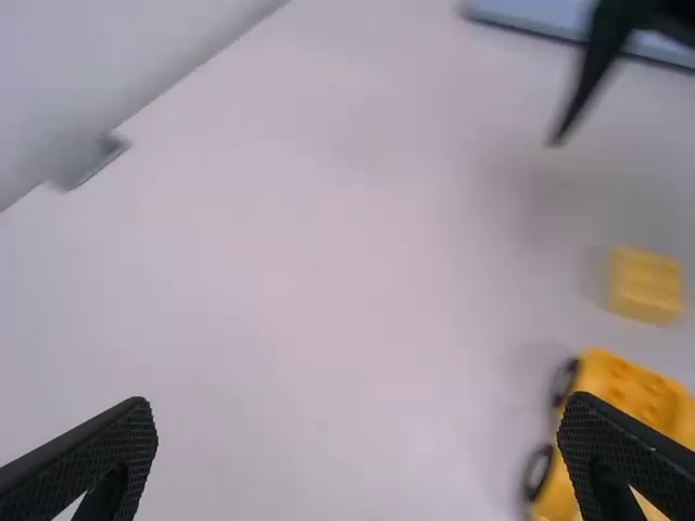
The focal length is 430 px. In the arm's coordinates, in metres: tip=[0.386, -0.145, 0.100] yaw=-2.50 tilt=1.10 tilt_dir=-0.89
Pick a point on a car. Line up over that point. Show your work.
Car: at (624, 392)
Spot straight below the gripper: (381, 504)
Offset right in the picture ≈ 0.120 m
Offset up in the picture ≈ 0.044 m
Picture right, in the arm's axes = (cos(yaw), sin(yaw)) = (cos(-2.50), sin(-2.50)) = (-0.801, -0.598)
Picture up, in the arm's axes = (-sin(yaw), cos(yaw)) = (0.598, -0.801)
Move = offset right × picture right + offset up × picture up = 0.120 × (-0.801, -0.598) + 0.044 × (0.598, -0.801) = (-0.070, -0.107) m
Goal = tip + move = (0.386, -0.145) + (-0.070, -0.107) = (0.316, -0.252) m
Length of the move = √((-0.070)² + (-0.107)²) = 0.128 m
Lined up to begin with (within 0.02 m)? 0.128 ≥ 0.02, so no
